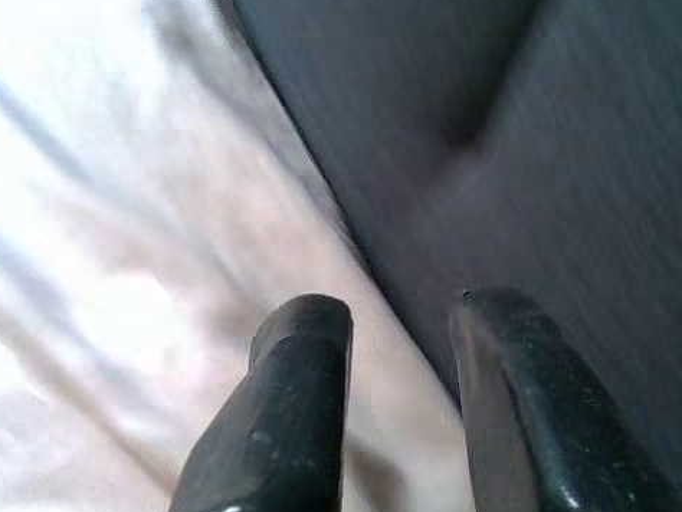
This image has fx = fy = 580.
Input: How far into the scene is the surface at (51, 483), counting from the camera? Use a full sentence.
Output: The distance from the camera to the surface at (51, 483) is 15.6 cm.
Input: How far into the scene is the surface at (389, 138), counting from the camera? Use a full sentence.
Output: The distance from the camera to the surface at (389, 138) is 22.7 cm.
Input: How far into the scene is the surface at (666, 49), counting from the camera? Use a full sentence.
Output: The distance from the camera to the surface at (666, 49) is 12.3 cm.
